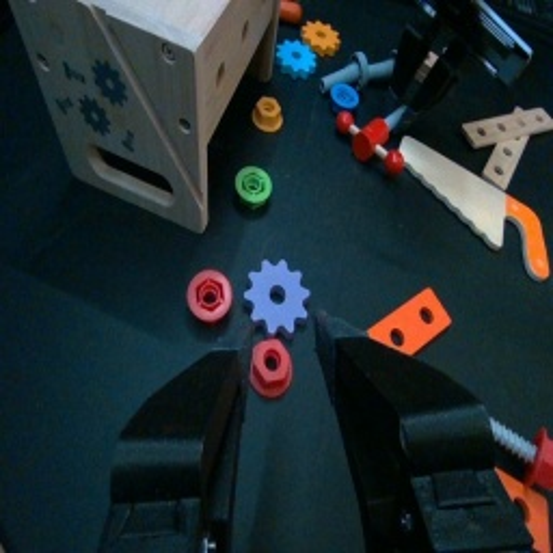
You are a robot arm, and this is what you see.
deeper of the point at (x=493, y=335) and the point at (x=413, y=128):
The point at (x=413, y=128)
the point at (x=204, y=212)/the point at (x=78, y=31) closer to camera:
The point at (x=78, y=31)
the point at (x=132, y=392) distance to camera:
8.1 inches
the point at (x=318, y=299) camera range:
9.8 inches
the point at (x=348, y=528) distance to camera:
7.6 inches
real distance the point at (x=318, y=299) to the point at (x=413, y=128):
7.5 inches
